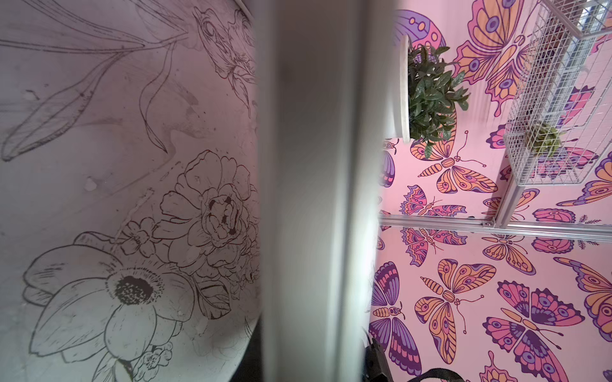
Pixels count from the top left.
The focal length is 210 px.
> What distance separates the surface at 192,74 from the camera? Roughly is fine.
The estimated depth of the surface at 192,74 from the camera is 0.17 meters.
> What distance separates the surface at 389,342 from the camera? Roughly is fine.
The estimated depth of the surface at 389,342 from the camera is 0.67 meters.
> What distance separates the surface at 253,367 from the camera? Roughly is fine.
The estimated depth of the surface at 253,367 from the camera is 0.06 meters.
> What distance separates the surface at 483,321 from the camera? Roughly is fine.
The estimated depth of the surface at 483,321 from the camera is 0.61 meters.
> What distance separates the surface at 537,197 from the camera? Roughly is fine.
The estimated depth of the surface at 537,197 from the camera is 0.61 meters.
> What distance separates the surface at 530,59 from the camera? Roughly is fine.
The estimated depth of the surface at 530,59 from the camera is 0.41 meters.
